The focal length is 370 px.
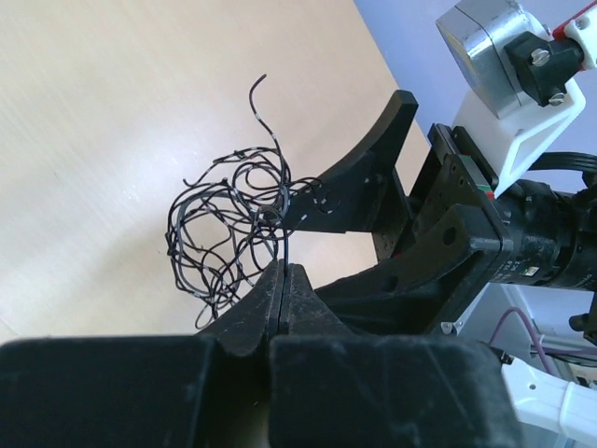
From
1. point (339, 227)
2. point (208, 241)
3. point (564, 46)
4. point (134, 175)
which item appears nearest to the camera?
point (564, 46)

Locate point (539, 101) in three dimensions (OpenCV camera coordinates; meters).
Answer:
(0.090, -0.049, 0.137)

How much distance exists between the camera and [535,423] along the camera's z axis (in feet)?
1.32

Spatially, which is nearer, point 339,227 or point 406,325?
point 406,325

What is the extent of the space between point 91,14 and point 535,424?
0.65 m

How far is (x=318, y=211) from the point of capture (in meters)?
0.25

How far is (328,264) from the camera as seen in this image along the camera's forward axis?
507mm

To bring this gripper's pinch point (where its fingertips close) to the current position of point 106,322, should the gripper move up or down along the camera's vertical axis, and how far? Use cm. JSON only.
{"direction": "down", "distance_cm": 7.5}

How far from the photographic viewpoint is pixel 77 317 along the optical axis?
1.126 ft

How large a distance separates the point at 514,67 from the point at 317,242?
1.235ft

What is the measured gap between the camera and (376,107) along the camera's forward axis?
0.58m

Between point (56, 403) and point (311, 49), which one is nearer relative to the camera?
point (56, 403)

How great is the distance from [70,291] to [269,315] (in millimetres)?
329

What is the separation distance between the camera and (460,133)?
0.18 metres

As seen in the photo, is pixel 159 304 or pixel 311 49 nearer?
pixel 159 304

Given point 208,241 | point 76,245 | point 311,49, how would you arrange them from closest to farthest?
point 76,245 → point 208,241 → point 311,49

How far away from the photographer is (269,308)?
0.312 feet

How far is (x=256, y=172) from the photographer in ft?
1.50

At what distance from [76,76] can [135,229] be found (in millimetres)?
160

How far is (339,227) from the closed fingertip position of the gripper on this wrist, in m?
0.12

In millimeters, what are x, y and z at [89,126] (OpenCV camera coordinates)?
(-210, -102, 359)

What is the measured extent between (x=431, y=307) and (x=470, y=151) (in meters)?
0.08

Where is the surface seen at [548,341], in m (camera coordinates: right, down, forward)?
(0.493, 0.222, 0.718)

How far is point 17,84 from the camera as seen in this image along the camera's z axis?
33.0cm

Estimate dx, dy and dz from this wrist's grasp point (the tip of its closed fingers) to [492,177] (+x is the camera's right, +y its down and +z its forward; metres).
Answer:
(0.090, -0.039, 0.010)

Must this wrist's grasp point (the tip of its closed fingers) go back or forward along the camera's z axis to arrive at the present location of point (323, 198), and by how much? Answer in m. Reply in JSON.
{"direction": "forward", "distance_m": 0.091}

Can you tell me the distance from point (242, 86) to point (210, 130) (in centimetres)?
7.6
